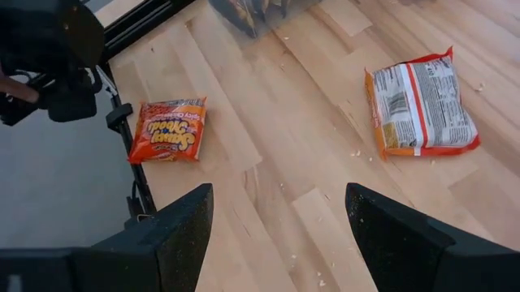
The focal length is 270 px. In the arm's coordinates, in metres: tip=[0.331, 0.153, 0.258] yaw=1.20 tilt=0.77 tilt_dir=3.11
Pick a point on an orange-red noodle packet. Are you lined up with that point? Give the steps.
Orange-red noodle packet: pixel (171, 122)
Spot straight below the gripper: (329, 229)
Gap right in the image ≈ -0.233 m
Gap up in the image ≈ 0.170 m
Image right, in the arm's axes = (cos(yaw), sin(yaw)) = (cos(1.20), sin(1.20)) = (0.362, 0.932)
Image up, in the arm's axes = (-sin(yaw), cos(yaw)) = (-0.932, 0.362)
Move = gap right × image right + gap up × image up = -0.233 × (0.362, 0.932) + 0.170 × (-0.932, 0.362) = (-0.243, -0.156) m
New position = tip + move = (0.331, 0.153) + (-0.243, -0.156) = (0.088, -0.003) m
Length of the move = √((-0.243)² + (-0.156)²) = 0.289 m
Lined up (within 0.02 m)? 0.289 ≥ 0.02, so no
